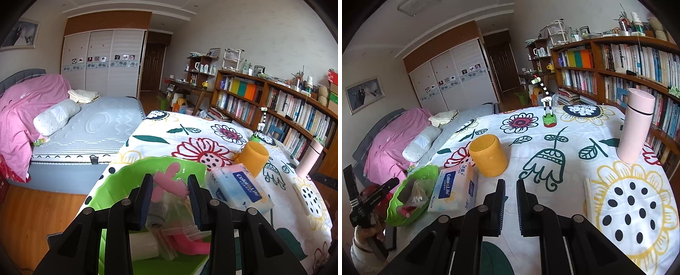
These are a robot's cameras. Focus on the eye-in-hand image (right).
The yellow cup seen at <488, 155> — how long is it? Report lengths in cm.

Around 9.8 cm, longest side.

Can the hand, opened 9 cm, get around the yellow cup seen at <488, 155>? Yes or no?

Yes

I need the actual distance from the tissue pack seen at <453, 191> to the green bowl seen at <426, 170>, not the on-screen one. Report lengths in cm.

Straight line: 19.8 cm.

